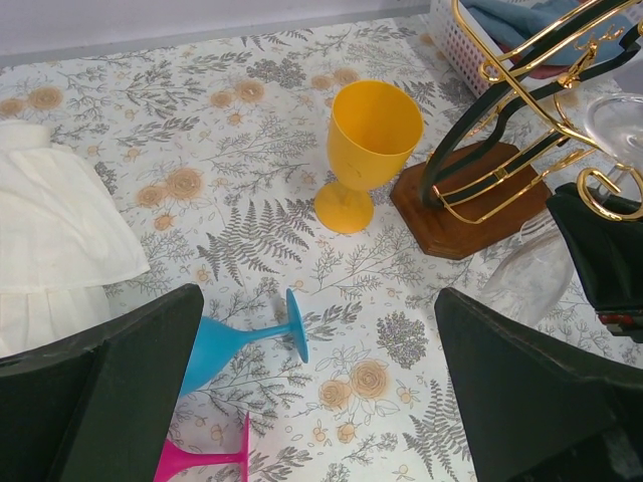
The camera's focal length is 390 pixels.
1. Could a parallel gripper set to 10 centimeters close around the yellow goblet @ <376, 119>? Return a boolean.
true
